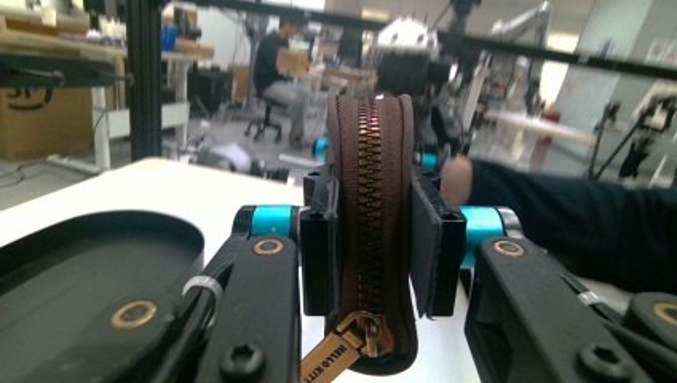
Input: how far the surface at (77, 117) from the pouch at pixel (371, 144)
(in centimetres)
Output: The distance is about 274 centimetres.
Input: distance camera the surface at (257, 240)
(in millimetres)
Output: Close to 76 millimetres.
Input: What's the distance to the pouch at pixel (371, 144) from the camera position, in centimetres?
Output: Looks like 10 centimetres.
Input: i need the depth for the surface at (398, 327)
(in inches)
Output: I'd estimate 4 inches.
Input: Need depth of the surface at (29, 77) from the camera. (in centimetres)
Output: 26 centimetres from the camera.
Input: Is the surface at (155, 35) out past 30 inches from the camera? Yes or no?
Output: yes
